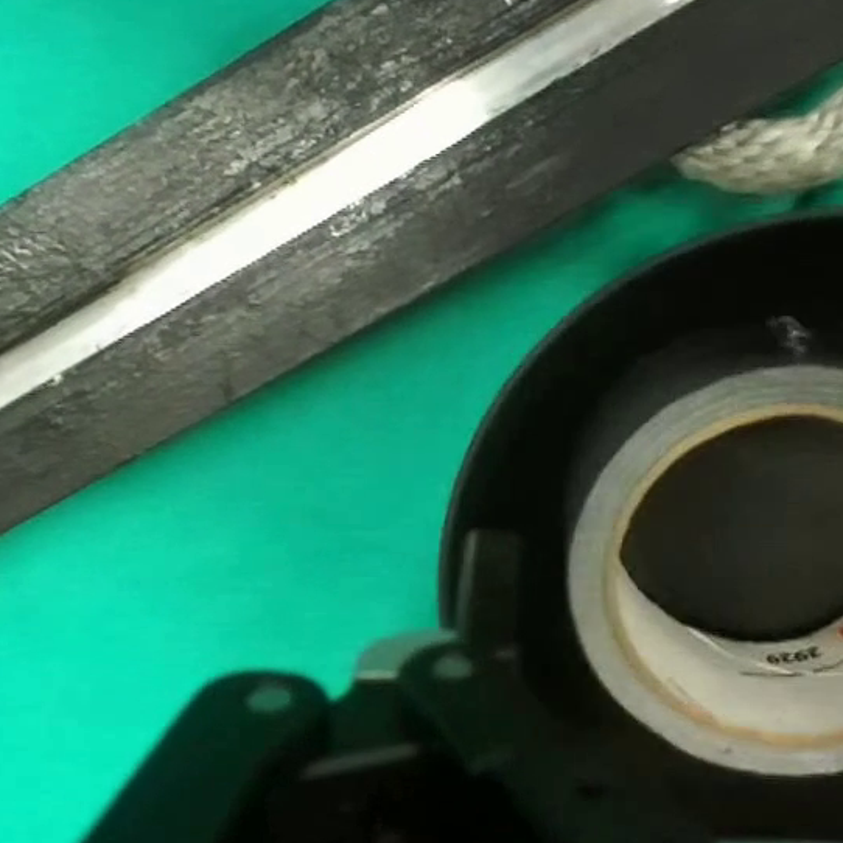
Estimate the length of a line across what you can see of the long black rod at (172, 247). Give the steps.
Actual size ≈ 6.6 cm
Opposite edges: (112, 139), (252, 390)
Apparent size = √((252 − 112)² + (390 − 139)²) = 287 px
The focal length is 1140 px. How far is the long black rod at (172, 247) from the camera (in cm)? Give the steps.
Depth = focal length × actual size / apparent size = 1140 × 6.6 / 287 = 26.2 cm
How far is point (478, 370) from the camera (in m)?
0.287
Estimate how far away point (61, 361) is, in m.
0.275
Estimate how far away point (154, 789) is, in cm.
10.1
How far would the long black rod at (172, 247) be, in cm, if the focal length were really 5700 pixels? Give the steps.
Depth = focal length × actual size / apparent size = 5700 × 6.6 / 287 = 131.1 cm
